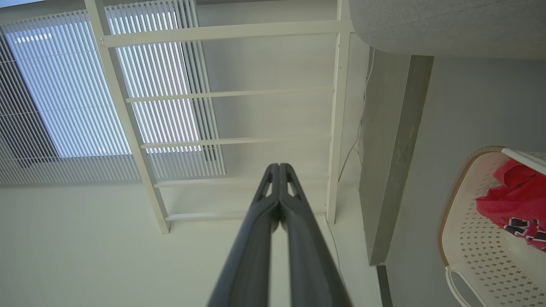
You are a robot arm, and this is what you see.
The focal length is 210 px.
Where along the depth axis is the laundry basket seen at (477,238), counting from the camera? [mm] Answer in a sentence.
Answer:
It's roughly 437mm from the lens.
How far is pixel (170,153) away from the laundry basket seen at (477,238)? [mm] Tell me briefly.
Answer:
Straight line: 1151mm.
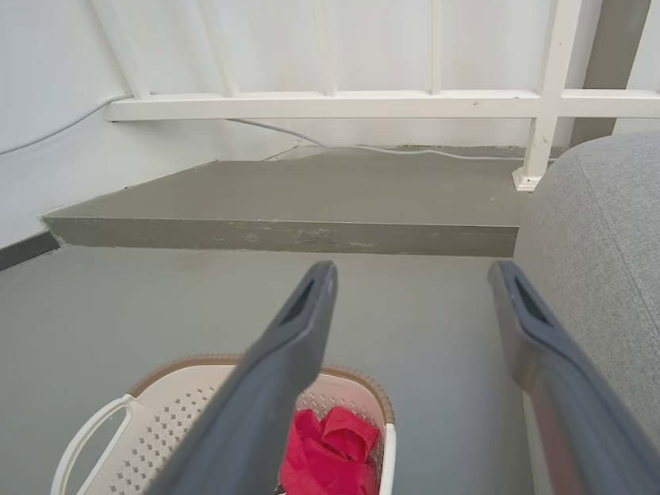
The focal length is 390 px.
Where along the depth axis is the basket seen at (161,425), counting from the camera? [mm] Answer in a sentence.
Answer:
It's roughly 476mm from the lens.
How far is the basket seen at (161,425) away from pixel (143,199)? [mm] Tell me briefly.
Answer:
Straight line: 576mm.
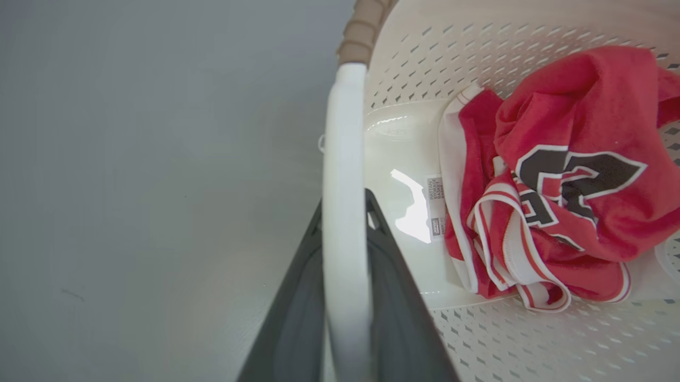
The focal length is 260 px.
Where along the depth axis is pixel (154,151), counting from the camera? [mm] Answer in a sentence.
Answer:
It's roughly 227mm from the lens.
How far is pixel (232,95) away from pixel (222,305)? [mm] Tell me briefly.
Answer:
Straight line: 187mm.
